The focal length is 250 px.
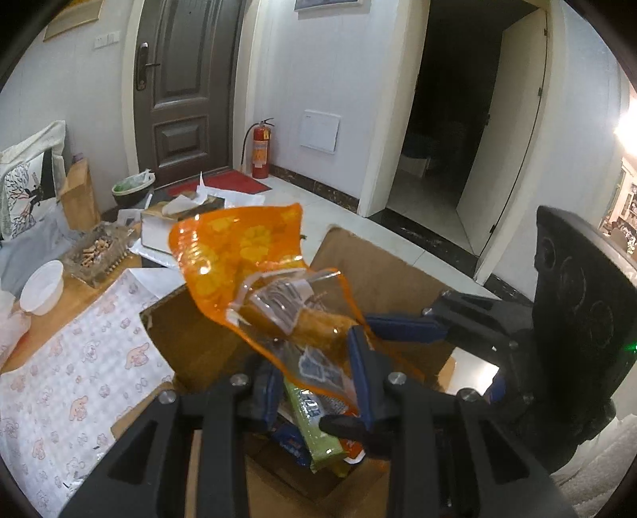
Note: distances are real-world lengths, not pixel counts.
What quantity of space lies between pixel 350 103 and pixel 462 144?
1745 millimetres

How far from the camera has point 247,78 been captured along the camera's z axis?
1.42m

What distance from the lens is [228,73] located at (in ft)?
4.68

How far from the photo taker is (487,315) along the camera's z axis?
0.14 metres

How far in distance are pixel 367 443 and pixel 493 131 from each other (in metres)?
2.19

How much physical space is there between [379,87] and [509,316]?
1.43 metres

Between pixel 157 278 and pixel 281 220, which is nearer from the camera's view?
pixel 281 220

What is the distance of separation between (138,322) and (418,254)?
1386 millimetres

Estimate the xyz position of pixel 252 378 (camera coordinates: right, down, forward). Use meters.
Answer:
(-0.025, 0.041, 0.083)

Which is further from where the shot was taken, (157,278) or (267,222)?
(157,278)

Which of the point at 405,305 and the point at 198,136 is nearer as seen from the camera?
the point at 405,305

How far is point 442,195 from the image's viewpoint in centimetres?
232.1

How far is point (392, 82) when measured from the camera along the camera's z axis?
1.00 m

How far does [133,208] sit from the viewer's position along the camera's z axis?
3.190 feet

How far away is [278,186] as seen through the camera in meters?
1.83

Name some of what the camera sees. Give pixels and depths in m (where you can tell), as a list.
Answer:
- worktop [67,358]
- green packet [318,434]
- orange packet [254,255]
- open cardboard box [191,338]: 0.146 m

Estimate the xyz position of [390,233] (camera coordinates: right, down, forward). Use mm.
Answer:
(461, -232, 1495)

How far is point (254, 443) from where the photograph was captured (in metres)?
0.20
